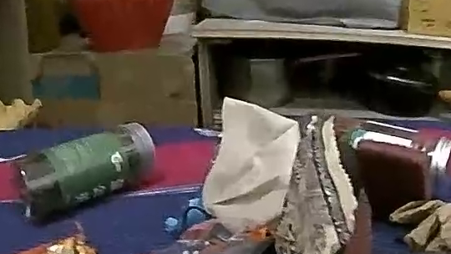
Question: Counting items across the picture from one side, which side, left or right, should you count from for the standing foil pouch to be counted after the green jar?
Answer: left

Question: If a sonar at the camera pinged, whose echo would come back first, the green jar or the standing foil pouch?
Answer: the standing foil pouch

Question: Suppose the image is mirrored so that its left and right trade places. Is the standing foil pouch then on the left or right side?
Answer: left

Question: If this photo were flipped top-to-bottom, on which side would the green jar appear, right or left?
Answer: left

Question: Would the camera flash's light be stronger by the time it reached the standing foil pouch than at the green jar?
Answer: yes

